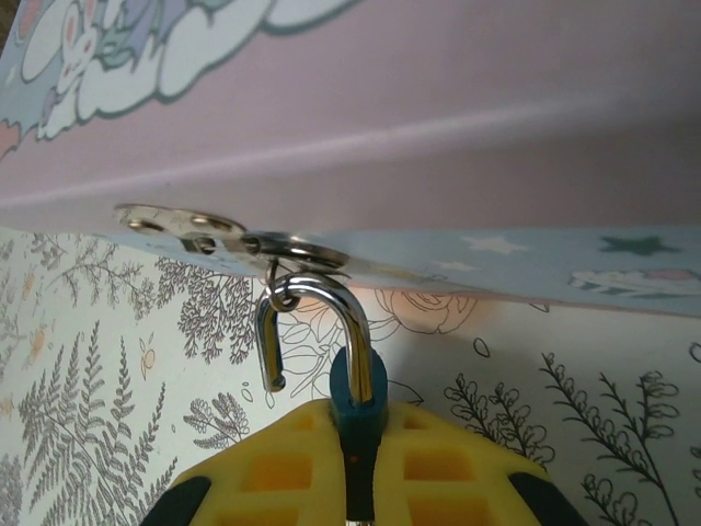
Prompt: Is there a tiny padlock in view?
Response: Yes.

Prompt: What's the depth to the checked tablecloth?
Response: No checked tablecloth in this image.

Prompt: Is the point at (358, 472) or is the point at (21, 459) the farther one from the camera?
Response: The point at (21, 459).

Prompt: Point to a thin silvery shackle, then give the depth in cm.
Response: (348, 318), 7.7 cm

